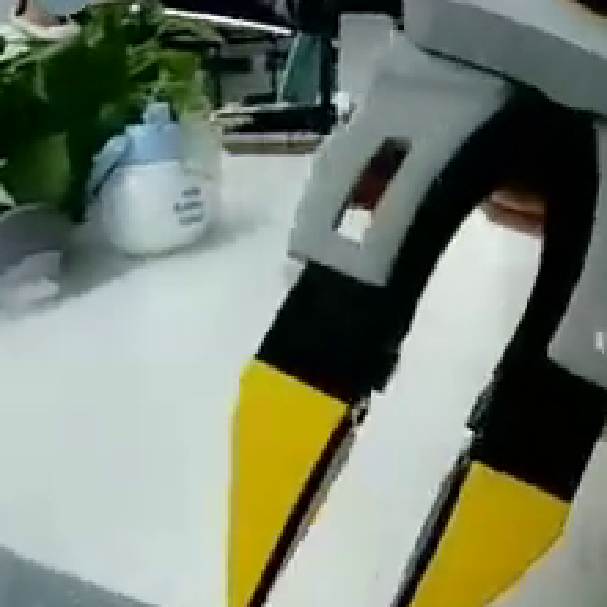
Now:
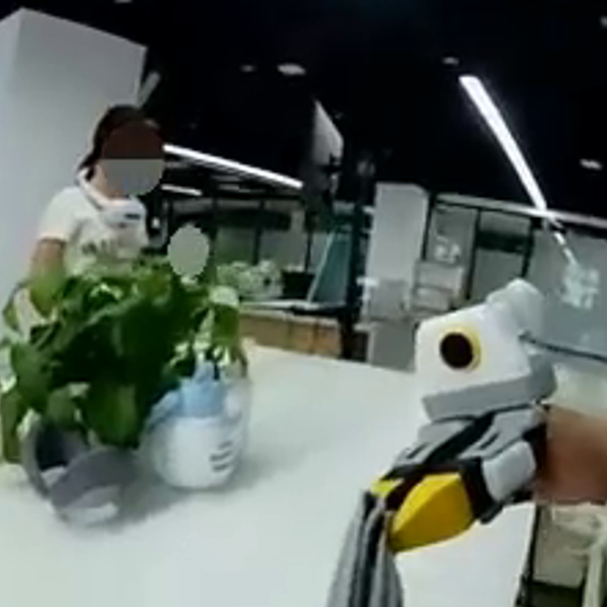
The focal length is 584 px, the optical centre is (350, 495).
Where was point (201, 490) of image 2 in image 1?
[165, 253]
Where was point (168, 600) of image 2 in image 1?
[117, 362]
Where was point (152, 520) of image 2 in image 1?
[101, 290]
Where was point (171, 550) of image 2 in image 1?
[125, 312]
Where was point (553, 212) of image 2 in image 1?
hidden
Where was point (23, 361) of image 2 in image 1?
out of view
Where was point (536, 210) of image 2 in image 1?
hidden
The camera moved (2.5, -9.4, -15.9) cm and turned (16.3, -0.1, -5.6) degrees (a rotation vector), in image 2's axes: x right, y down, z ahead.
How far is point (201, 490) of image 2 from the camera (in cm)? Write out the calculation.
Match in image 1: (165, 253)
Lens distortion: too large to triangulate
Depth ≈ 74.6 cm
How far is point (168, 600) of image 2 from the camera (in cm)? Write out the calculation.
Match in image 1: (117, 362)
Lens distortion: too large to triangulate
Depth ≈ 50.8 cm
